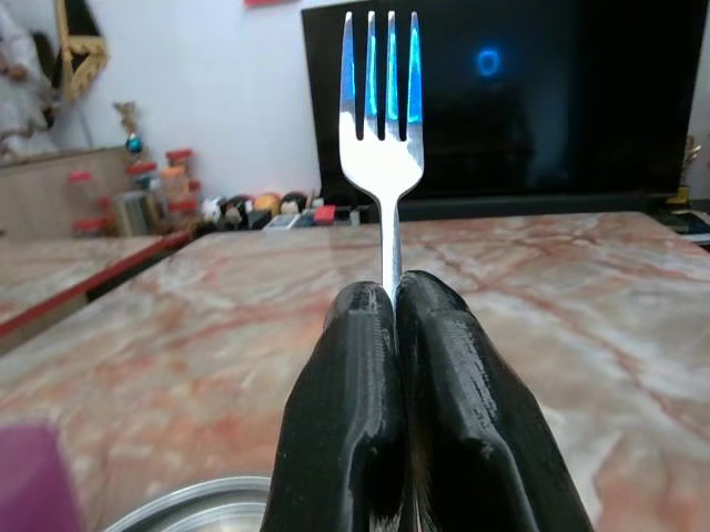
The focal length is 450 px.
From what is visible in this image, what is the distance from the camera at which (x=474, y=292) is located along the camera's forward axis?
560 mm

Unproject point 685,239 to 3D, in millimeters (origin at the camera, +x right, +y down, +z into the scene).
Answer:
(479, -39, 658)

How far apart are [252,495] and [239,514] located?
0.011 meters

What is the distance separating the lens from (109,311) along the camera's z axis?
2.067 feet

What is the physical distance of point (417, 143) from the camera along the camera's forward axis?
125 mm

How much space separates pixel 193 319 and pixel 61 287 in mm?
357

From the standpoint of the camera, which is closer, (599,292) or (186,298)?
(599,292)

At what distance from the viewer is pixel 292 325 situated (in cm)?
52.9

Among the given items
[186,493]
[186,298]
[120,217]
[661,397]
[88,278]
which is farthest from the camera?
[120,217]

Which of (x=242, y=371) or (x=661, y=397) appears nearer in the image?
(x=661, y=397)

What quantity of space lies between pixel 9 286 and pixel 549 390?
35.25 inches

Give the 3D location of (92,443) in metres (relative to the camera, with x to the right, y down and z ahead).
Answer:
(-0.222, 0.148, 0.369)

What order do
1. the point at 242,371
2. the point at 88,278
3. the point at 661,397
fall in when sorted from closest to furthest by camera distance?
the point at 661,397 < the point at 242,371 < the point at 88,278

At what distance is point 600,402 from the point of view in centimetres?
34.6

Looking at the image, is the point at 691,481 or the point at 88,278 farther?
the point at 88,278

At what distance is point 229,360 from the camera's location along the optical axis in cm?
46.8

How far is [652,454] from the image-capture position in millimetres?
295

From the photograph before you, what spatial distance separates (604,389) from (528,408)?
13.89 inches

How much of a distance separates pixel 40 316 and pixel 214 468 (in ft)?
1.788

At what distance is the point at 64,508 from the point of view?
24.8cm

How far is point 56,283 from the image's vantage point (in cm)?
78.9

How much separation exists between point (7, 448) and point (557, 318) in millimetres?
466

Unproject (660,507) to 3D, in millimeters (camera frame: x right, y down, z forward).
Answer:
(175, 140, 260)
